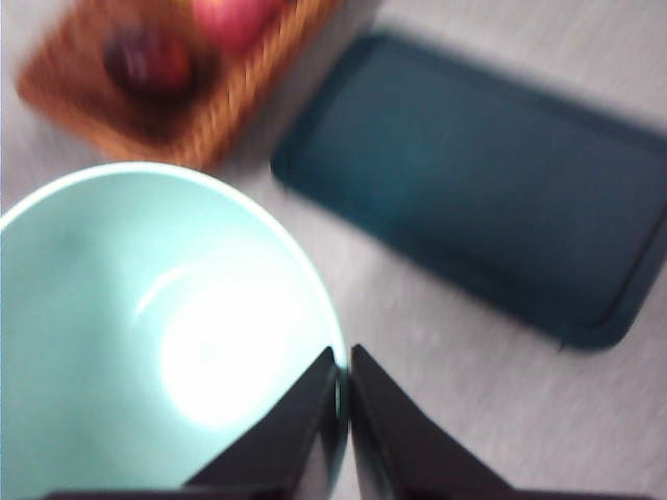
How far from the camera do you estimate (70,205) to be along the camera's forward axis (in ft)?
0.476

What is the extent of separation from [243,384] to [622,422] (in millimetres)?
229

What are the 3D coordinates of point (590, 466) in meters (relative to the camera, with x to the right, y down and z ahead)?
(0.143, 0.125, 0.271)

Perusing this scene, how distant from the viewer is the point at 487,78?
13.94 inches

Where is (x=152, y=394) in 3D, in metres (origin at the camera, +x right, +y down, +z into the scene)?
(-0.070, 0.054, 0.175)

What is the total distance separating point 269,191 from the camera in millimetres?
366

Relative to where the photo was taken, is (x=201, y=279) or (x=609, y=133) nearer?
(x=201, y=279)

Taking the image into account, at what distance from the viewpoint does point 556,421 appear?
0.281 meters

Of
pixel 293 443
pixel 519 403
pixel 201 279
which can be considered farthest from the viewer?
pixel 519 403

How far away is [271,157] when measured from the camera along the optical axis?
368 millimetres

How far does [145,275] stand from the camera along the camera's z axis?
0.573ft

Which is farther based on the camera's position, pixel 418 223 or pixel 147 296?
pixel 418 223

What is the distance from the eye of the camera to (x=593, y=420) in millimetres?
277

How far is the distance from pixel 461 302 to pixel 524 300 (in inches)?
1.55

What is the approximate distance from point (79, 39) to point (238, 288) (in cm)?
33.7

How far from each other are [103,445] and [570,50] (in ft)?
1.252

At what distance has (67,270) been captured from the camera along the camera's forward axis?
161mm

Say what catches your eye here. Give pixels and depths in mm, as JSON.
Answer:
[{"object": "mint-green bowl", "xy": [156, 332], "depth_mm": 178}]
